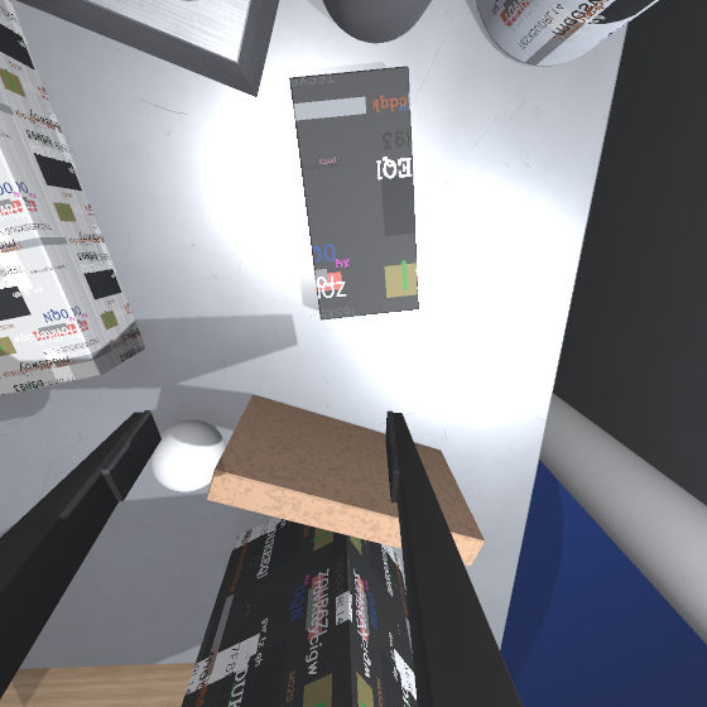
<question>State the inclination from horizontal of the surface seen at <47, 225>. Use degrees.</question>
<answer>90 degrees</answer>
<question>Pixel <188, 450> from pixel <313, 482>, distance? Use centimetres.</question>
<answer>7.5 cm</answer>
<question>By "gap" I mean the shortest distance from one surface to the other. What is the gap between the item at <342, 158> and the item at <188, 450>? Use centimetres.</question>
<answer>9.0 cm</answer>
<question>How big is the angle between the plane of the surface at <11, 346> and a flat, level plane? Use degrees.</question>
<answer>0 degrees</answer>
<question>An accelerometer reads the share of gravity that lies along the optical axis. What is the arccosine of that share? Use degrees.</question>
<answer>18 degrees</answer>
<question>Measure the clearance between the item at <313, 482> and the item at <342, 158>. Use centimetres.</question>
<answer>6.1 cm</answer>
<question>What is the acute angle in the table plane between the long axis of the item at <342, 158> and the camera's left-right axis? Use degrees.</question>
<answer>84 degrees</answer>
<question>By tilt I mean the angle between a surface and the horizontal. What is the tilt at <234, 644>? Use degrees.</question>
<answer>90 degrees</answer>
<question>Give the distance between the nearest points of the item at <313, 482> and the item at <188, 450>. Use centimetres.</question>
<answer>1.2 cm</answer>
